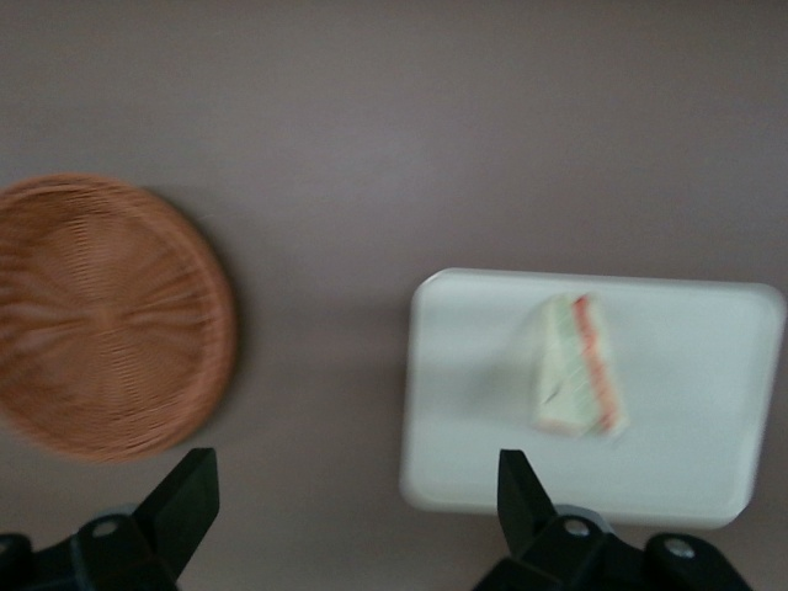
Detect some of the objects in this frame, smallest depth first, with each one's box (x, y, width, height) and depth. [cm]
- white rectangular tray: [400, 270, 386, 257], 50.1 cm
- brown wicker basket: [0, 174, 235, 288], 51.1 cm

